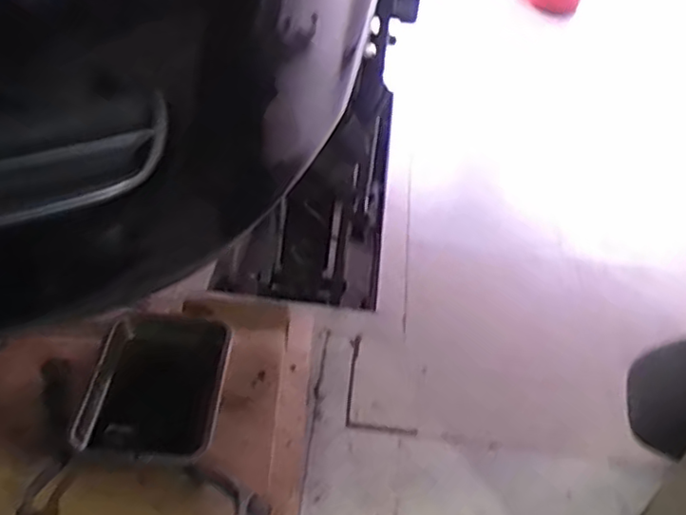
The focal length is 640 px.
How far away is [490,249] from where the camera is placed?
2.221 metres

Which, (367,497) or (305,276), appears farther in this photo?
(305,276)

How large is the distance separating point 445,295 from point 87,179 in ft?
5.568

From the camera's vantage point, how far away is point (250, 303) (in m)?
2.027

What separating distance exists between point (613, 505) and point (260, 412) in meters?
0.925

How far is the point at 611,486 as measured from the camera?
1.683 meters

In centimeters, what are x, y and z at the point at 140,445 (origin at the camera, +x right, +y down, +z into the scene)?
(-51.0, 47.2, 160.7)

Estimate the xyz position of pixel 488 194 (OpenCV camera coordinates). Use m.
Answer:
(0.567, -0.246, 2.484)

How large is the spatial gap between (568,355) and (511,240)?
19.93 inches

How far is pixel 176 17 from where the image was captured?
474 mm

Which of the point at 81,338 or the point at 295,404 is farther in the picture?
the point at 81,338

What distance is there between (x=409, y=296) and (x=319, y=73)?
1.515 meters

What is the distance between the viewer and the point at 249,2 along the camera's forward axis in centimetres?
52.3

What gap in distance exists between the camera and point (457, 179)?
2544 mm

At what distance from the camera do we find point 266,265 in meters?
2.343

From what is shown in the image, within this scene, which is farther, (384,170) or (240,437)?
(384,170)

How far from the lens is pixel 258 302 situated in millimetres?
2038

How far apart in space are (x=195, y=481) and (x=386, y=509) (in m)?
0.472

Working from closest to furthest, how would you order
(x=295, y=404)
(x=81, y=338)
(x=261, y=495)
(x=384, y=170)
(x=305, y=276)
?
(x=261, y=495)
(x=295, y=404)
(x=81, y=338)
(x=305, y=276)
(x=384, y=170)

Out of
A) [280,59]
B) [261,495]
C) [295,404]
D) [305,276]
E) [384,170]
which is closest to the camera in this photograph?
[280,59]

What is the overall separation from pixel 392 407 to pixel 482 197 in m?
1.016

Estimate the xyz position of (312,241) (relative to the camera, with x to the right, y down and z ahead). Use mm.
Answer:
(-112, -57, 2325)

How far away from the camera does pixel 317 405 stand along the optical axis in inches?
68.56
